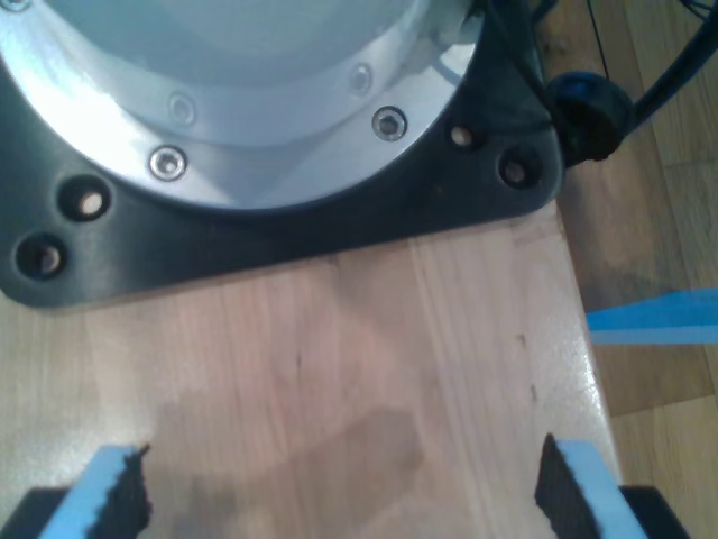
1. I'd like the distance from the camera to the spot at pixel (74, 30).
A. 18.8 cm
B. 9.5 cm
B
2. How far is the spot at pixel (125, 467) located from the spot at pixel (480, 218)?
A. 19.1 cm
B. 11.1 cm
B
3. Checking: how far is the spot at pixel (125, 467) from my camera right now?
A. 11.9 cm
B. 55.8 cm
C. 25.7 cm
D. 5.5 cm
A
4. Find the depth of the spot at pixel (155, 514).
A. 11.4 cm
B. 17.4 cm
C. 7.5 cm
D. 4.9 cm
B
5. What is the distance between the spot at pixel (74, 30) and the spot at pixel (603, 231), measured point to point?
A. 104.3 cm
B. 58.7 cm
A
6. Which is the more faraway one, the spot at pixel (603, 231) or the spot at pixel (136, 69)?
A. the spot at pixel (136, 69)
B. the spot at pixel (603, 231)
B
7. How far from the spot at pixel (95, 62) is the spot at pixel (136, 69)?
1.1 cm
